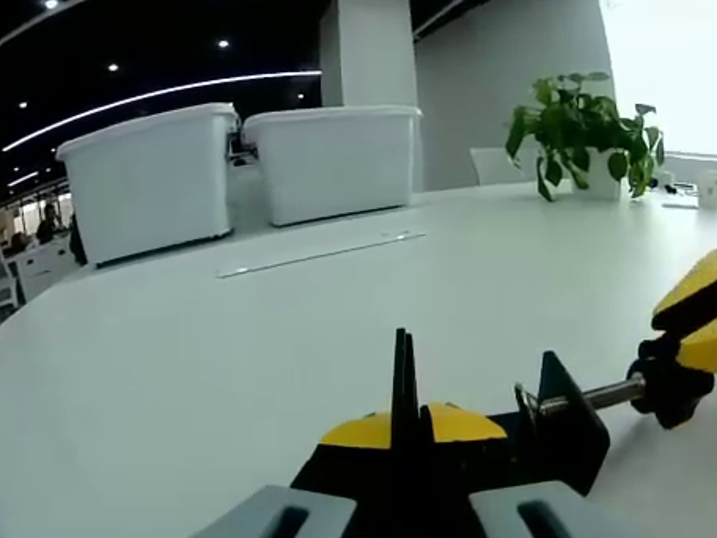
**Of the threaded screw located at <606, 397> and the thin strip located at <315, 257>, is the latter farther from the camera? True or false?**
True

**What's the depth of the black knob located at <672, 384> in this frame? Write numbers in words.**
Seven centimetres

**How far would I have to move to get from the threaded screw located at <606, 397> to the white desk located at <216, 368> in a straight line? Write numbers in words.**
Twenty centimetres

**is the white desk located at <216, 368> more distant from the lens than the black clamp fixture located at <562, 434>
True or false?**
True

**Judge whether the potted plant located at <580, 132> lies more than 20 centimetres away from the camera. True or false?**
True

